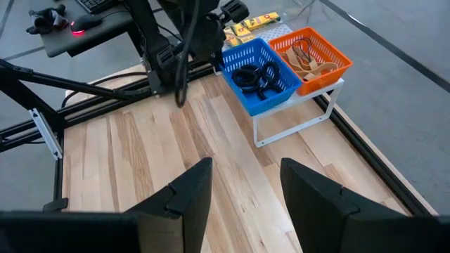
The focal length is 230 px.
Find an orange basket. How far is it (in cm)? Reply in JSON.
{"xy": [324, 51], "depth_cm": 50.9}
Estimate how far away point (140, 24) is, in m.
0.573
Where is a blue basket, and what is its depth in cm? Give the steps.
Position in the image: (254, 53)
Edge pixels: (233, 90), (280, 59)
Span in pixels = √((280 - 233)² + (90 - 59)²) = 56 px
Physical span ≈ 12.0 cm
Depth = focal length × physical span / span in pixels = 230 × 12.0 / 56 = 49.3 cm
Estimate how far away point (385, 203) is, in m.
0.481
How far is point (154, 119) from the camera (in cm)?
68.8
